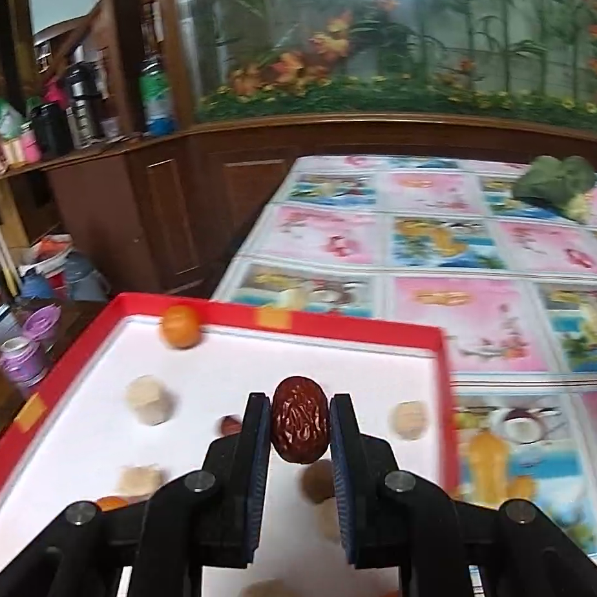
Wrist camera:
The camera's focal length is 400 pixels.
Operator: Suppose the wrist-camera picture is spun 180 degrees. Of the orange fruit @ (180, 325) or the wrinkled red date, which ends up closer to the image's top?
Robot: the wrinkled red date
Operator: If the robot exchanged the positions of the orange fruit @ (180, 325) and the wrinkled red date, would the orange fruit @ (180, 325) appear on the left or right of the wrinkled red date?
Robot: right
Operator: If you reflected this image in a mirror held along its bottom edge, would the reflection show the wrinkled red date to the right or left of the orange fruit @ (180, 325)?
Robot: right
Operator: When a scanner sweeps this picture from top to bottom, does it reach the wrinkled red date earlier than the orange fruit @ (180, 325)?
Robot: no
Operator: Which of the orange fruit @ (180, 325) or the wrinkled red date would a ball rolled straight from the camera at constant speed hit first, if aimed at each in turn?
Robot: the wrinkled red date
Operator: Would the wooden cabinet @ (187, 188) have to move leftward in the picture to reach its centre?
Robot: no
